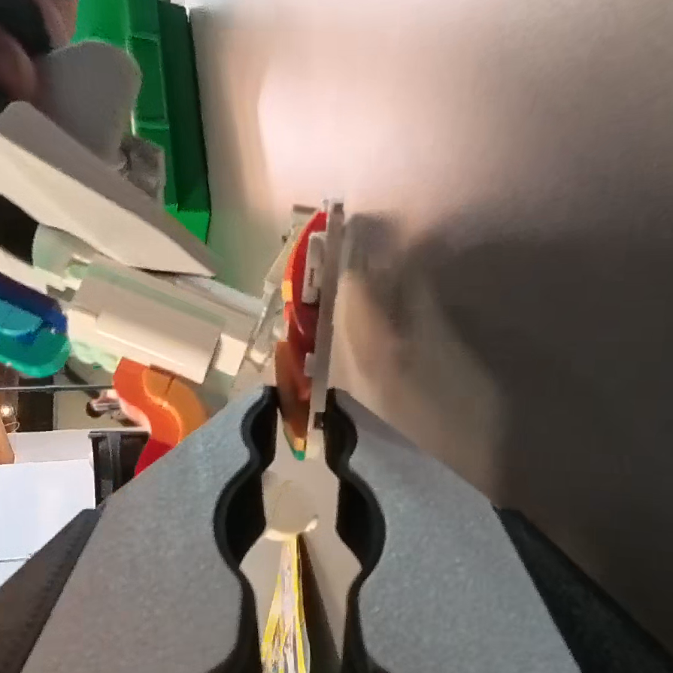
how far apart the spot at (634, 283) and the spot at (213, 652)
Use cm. Roughly 7.5 centimeters in a straight line.
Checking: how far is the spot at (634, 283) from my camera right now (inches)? It's roughly 3.6 inches from the lens.
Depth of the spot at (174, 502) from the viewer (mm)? Roughly 92 millimeters from the viewpoint.
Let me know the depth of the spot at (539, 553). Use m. Roughly 0.085 meters.
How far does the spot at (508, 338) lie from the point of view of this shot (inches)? About 4.6 inches from the camera.
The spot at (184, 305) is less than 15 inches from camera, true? Yes
